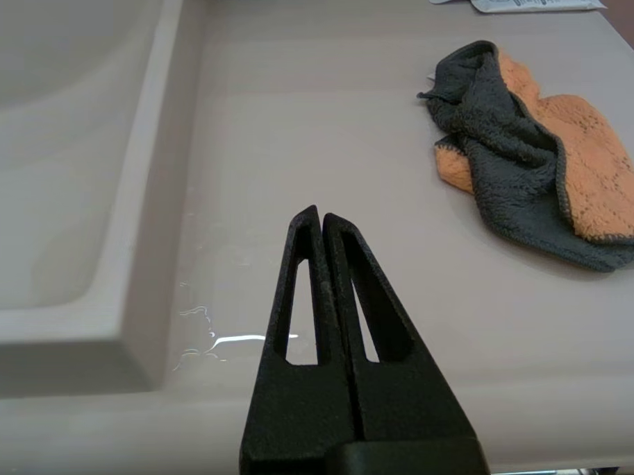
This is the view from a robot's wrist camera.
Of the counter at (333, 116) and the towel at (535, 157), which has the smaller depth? towel
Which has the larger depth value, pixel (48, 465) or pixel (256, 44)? pixel (256, 44)
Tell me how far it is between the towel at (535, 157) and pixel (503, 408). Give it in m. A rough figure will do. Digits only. 0.15
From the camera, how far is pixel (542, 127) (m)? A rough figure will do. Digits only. 0.29
